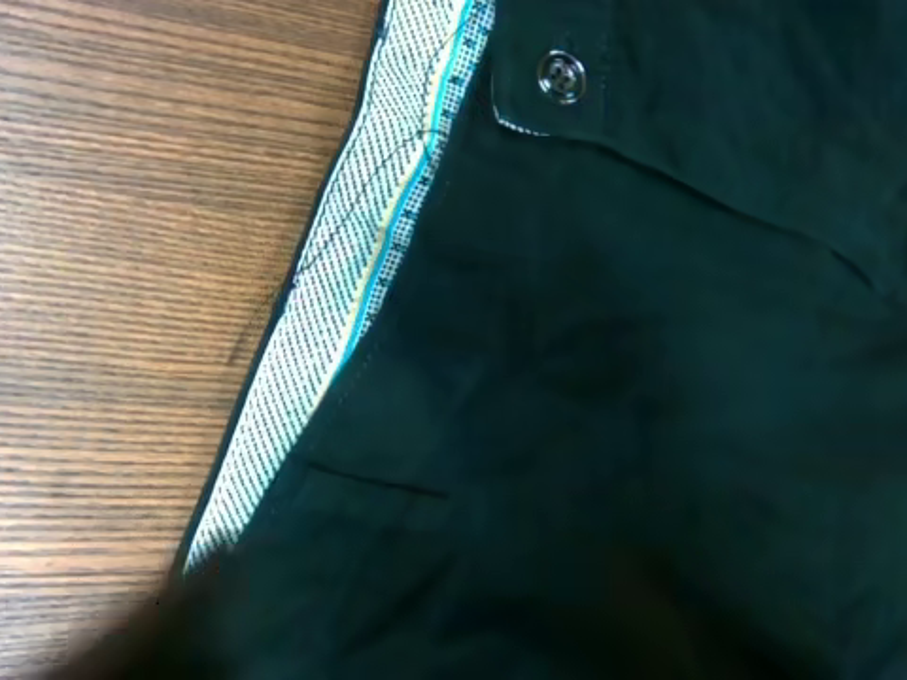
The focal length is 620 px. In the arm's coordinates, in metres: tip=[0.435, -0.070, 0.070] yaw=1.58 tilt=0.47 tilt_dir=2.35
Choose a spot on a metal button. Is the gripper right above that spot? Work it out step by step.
Metal button: pixel (562, 76)
Going straight down, the gripper lands at: (332, 430)
Error right in the image ≈ 0.064 m
Error up in the image ≈ 0.097 m
Image right, in the arm's axes = (cos(yaw), sin(yaw)) = (cos(1.58), sin(1.58)) = (-0.009, 1.000)
Image up, in the arm's axes = (-sin(yaw), cos(yaw)) = (-1.000, -0.009)
Move = error right × image right + error up × image up = 0.064 × (-0.009, 1.000) + 0.097 × (-1.000, -0.009) = (-0.098, 0.063) m
Goal = tip + move = (0.435, -0.070) + (-0.098, 0.063) = (0.337, -0.007) m
Length of the move = √((-0.098)² + 0.063²) = 0.117 m
Lined up (within 0.02 m)? 0.117 ≥ 0.02, so no
